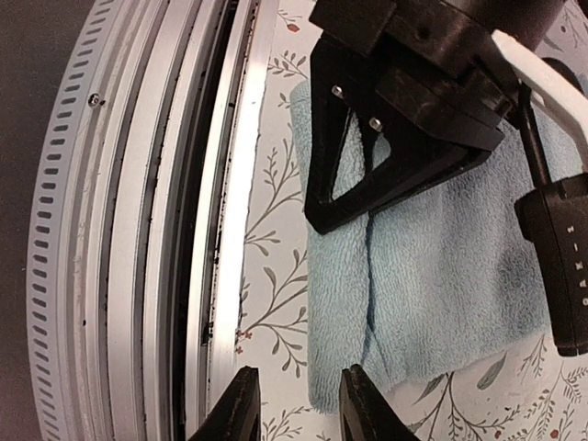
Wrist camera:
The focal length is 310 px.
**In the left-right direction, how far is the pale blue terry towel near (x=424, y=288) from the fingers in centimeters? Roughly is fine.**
6 right

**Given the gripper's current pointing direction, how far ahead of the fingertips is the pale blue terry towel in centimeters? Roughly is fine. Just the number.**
5

